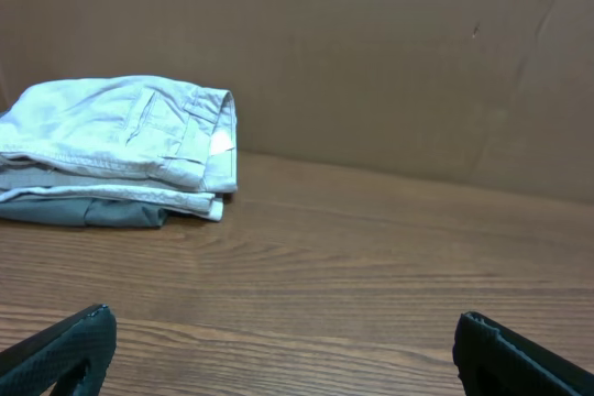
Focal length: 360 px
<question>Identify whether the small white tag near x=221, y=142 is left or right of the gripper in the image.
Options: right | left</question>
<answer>left</answer>
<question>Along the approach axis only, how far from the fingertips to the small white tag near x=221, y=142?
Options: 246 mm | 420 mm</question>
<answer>420 mm</answer>
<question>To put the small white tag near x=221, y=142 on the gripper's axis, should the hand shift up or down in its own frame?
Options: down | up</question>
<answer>down</answer>
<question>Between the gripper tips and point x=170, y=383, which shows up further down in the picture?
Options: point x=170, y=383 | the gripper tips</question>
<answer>point x=170, y=383</answer>
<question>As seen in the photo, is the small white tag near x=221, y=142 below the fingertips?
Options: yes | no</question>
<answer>no</answer>
